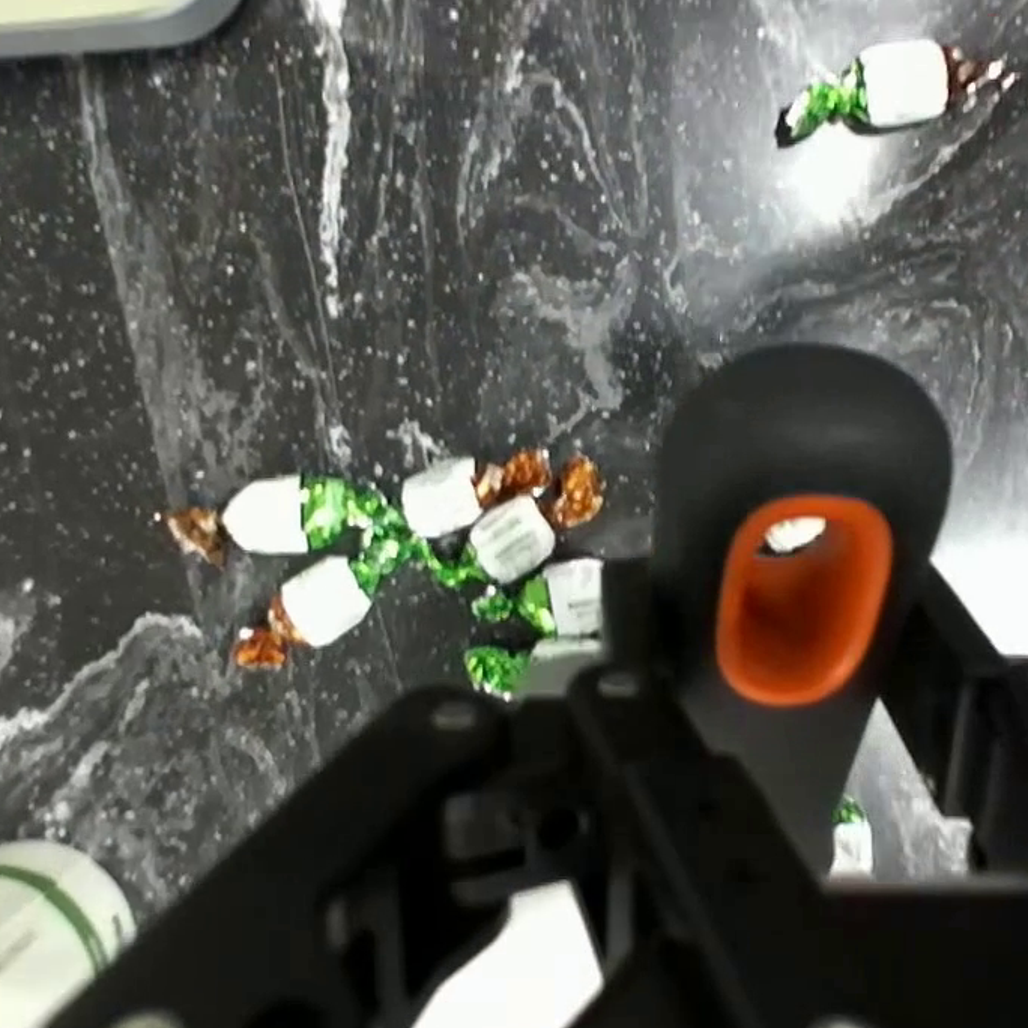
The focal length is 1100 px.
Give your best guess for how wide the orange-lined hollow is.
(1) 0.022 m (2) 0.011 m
(1)
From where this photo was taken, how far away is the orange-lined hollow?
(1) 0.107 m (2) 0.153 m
(2)
